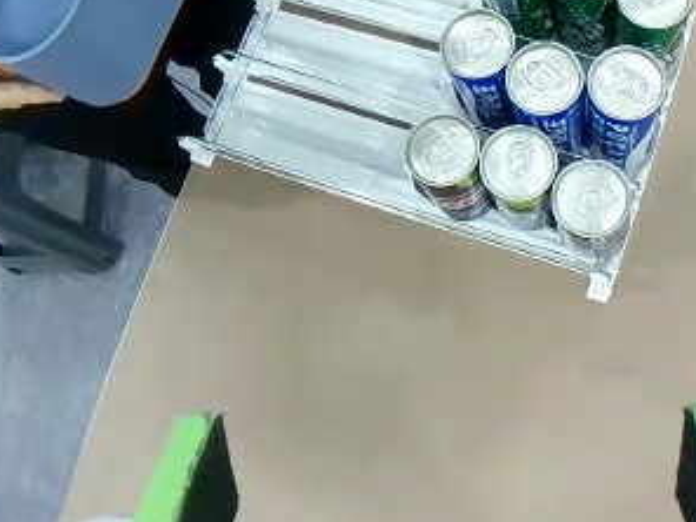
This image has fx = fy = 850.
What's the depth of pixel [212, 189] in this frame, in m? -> 0.740 metres
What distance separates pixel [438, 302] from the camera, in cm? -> 67.0 centimetres
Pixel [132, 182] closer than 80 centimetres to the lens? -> no
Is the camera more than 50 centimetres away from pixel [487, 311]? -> yes
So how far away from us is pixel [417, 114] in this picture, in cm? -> 69.1 centimetres
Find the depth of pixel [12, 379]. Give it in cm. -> 180.6 centimetres
